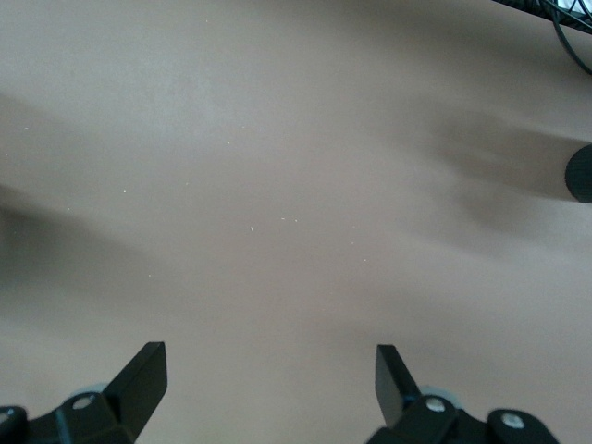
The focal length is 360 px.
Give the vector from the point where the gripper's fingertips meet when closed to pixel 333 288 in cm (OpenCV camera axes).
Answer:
(6.9, 4.8, 43.4)

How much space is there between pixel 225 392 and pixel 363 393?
24.2cm

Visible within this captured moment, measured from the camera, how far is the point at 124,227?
59.4cm

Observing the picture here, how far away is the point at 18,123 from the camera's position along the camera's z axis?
0.575m

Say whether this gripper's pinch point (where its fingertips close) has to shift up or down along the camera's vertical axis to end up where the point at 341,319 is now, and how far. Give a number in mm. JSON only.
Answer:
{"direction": "down", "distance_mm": 103}

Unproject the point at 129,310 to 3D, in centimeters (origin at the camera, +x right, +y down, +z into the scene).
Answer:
(-29.2, 15.0, 61.3)

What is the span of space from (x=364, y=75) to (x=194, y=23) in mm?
275

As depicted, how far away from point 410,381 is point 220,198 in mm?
501

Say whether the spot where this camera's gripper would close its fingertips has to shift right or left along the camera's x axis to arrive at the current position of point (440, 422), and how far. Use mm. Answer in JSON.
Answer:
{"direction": "right", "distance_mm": 50}

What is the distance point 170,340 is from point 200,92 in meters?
0.419

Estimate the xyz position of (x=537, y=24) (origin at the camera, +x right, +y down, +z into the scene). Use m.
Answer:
(0.362, -0.301, 0.537)

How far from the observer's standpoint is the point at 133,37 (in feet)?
1.817

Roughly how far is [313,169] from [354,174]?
0.219 feet

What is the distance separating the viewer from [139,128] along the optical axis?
22.51 inches

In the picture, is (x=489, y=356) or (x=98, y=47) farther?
(x=489, y=356)

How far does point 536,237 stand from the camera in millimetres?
578

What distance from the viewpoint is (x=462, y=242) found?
58.3 cm

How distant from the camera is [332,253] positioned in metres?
0.591

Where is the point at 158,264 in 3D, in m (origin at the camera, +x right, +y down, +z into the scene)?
(-0.235, 0.068, 0.601)

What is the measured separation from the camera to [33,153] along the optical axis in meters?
0.581

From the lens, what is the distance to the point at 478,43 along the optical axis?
1.778 feet

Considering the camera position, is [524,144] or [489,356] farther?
[489,356]

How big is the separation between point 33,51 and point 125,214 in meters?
0.289

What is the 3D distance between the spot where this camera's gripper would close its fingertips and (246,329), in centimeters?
47.1

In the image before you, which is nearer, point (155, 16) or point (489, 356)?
point (155, 16)
